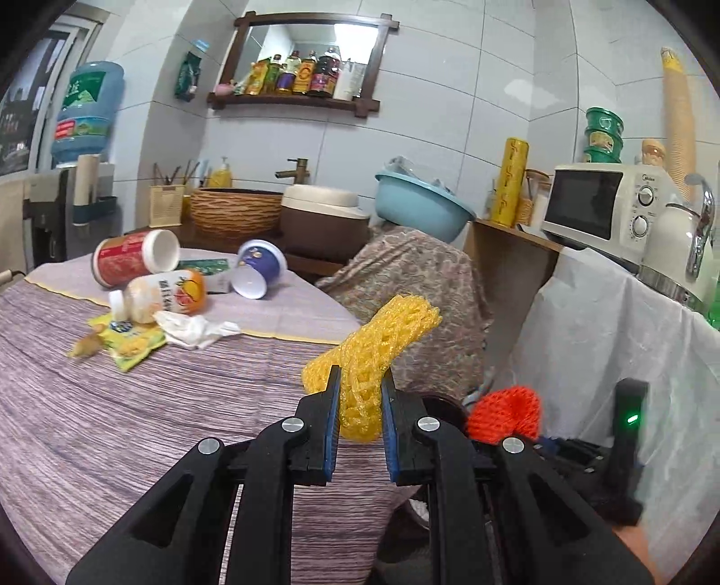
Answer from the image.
What depth would a depth sensor at the camera report for the spot at pixel (200, 431), in millimetres?
185 millimeters
Which of these is closer to the viewer: the spot at pixel (568, 301) or the spot at pixel (263, 188)?
the spot at pixel (568, 301)
Now find how far the spot at pixel (200, 431) is from the spot at pixel (488, 383). Give it in millimetres.
933 millimeters
Is it the spot at pixel (155, 282) or the spot at pixel (199, 146) that's closer to the camera?
the spot at pixel (155, 282)
Would the spot at pixel (488, 383) be farther from the viewpoint than the spot at pixel (484, 425)? (yes/no)
yes
